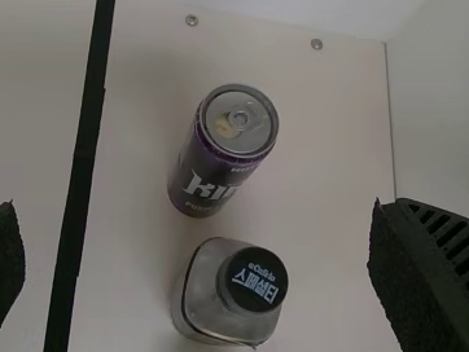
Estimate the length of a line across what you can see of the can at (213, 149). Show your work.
Actual size ≈ 5.2 cm
Edge pixels: (187, 139), (258, 166)
Size in the image = √((258 − 187)² + (166 − 139)²) = 76 px
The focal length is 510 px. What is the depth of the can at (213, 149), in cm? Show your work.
Distance from the camera = focal length × actual size ÷ size in the image = 510 × 5.2 ÷ 76 = 34.9 cm
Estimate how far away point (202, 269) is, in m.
0.324
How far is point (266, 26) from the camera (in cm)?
55.5
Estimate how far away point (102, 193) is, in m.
0.453
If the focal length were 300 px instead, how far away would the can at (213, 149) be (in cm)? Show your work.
Distance from the camera = focal length × actual size ÷ size in the image = 300 × 5.2 ÷ 76 = 20.5 cm
